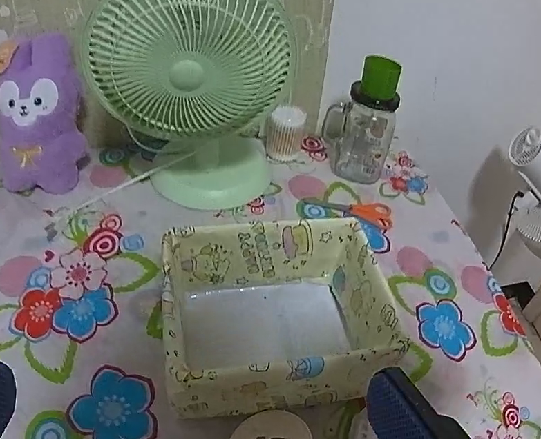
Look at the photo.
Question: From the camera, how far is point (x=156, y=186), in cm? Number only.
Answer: 58.0

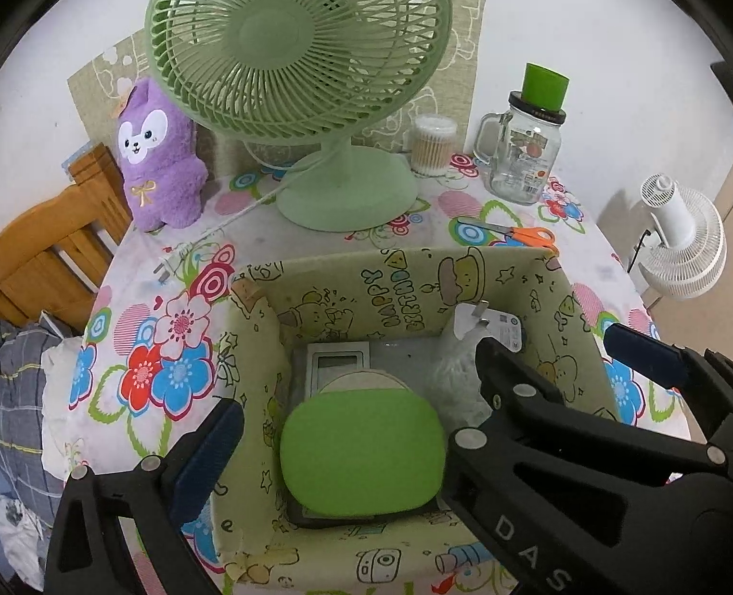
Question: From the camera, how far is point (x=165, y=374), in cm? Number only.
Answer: 22.0

